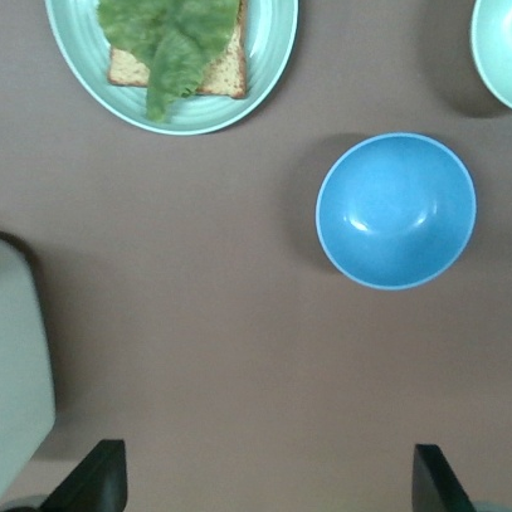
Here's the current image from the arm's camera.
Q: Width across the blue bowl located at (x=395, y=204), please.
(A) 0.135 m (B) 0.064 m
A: A
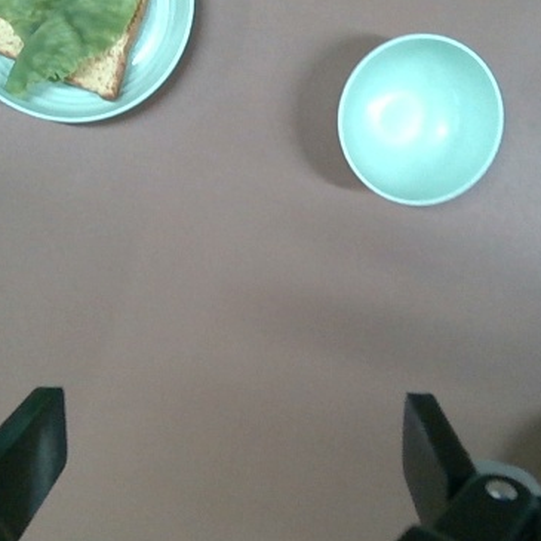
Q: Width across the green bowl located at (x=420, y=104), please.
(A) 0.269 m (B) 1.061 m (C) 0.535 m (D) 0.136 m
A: D
